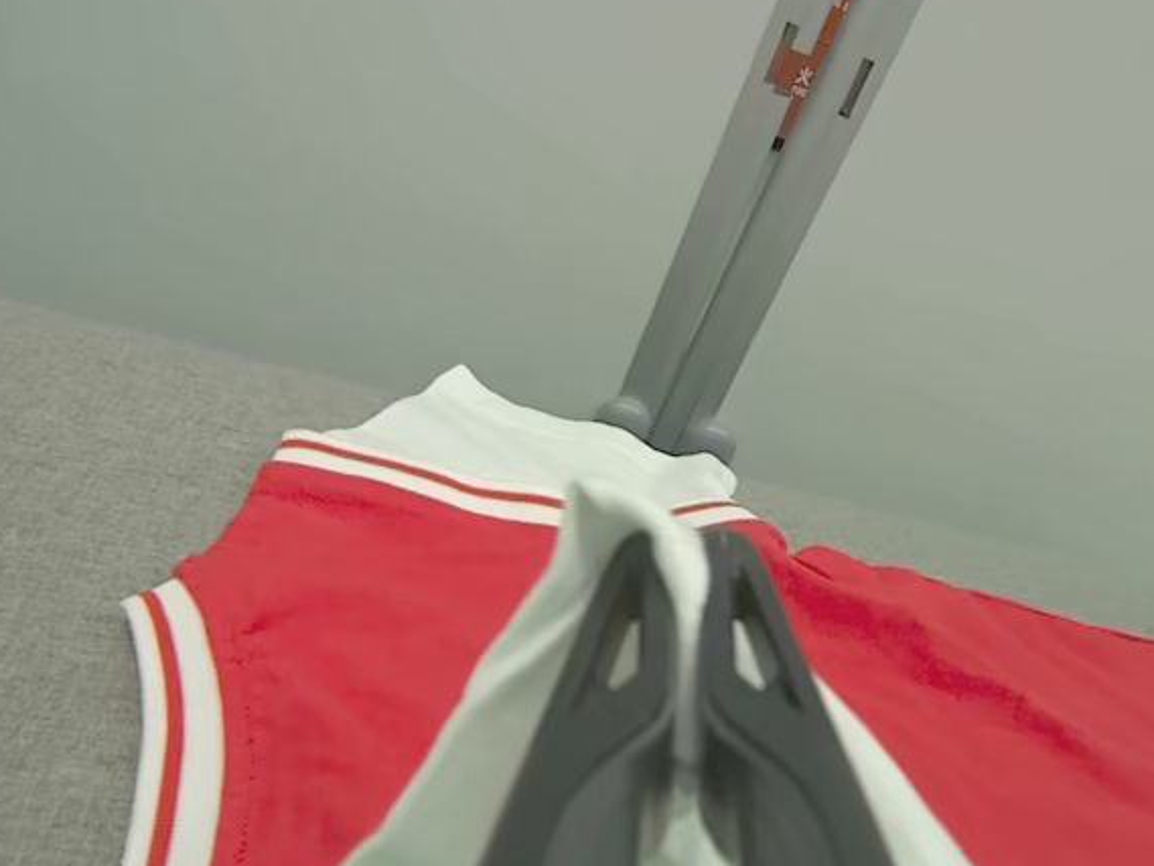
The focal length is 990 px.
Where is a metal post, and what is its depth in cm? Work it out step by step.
Location: (777, 157)
Opposite edges: (740, 89), (853, 139)
Size in the image = √((853 − 740)² + (139 − 89)²) = 124 px
Real size ≈ 7.8 cm
Distance from the camera = focal length × real size / size in the image = 990 × 7.8 / 124 = 62.3 cm
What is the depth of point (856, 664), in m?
0.315
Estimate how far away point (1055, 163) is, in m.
0.638
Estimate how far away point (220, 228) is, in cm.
59.5
